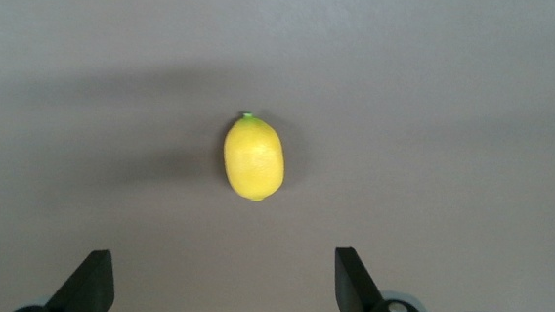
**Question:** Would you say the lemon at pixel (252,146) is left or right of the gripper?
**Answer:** Right

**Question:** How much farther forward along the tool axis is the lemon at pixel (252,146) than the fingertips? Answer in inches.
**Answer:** 8.5 inches

